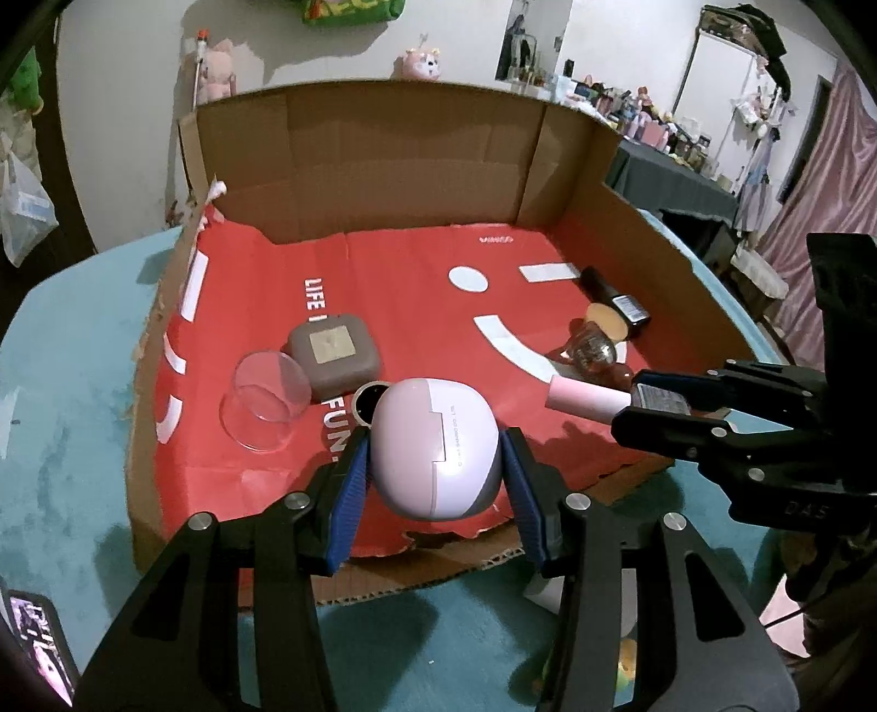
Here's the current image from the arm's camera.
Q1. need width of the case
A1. 1.6 inches

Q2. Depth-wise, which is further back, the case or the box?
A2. the box

